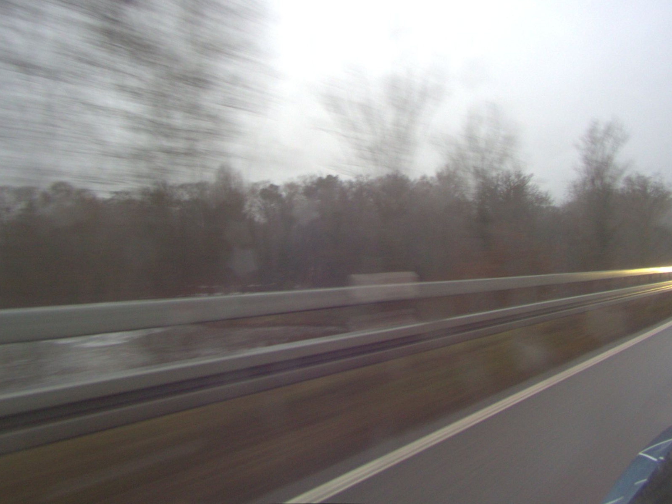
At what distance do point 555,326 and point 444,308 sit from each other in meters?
4.92

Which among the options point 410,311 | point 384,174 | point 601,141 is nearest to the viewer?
point 410,311

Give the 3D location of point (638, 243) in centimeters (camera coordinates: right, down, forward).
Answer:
(2023, -53, 2887)

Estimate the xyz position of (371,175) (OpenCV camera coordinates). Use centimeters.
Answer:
(104, -221, 1251)

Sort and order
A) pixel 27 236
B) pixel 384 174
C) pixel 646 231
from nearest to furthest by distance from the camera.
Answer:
pixel 27 236
pixel 384 174
pixel 646 231

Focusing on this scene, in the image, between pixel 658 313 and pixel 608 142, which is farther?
pixel 608 142

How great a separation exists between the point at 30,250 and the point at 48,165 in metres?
1.51

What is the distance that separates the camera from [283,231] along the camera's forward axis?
235 ft

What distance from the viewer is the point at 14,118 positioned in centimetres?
551

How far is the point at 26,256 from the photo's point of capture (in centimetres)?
542

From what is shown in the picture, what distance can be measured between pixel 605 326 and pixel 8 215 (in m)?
10.2

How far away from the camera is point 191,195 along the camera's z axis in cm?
804

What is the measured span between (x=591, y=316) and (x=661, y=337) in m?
2.17

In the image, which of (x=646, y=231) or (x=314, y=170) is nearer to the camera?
(x=314, y=170)

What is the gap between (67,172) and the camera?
598 centimetres

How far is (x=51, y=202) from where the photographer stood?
5.77 m

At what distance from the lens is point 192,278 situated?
290 inches

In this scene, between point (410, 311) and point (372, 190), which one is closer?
point (410, 311)

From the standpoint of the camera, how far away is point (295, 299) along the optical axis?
29.4 feet

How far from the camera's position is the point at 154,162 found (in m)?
8.35

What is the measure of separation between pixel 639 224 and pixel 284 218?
52392 millimetres

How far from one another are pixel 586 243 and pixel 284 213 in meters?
54.3

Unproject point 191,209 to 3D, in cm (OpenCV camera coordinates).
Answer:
(-246, -69, 698)
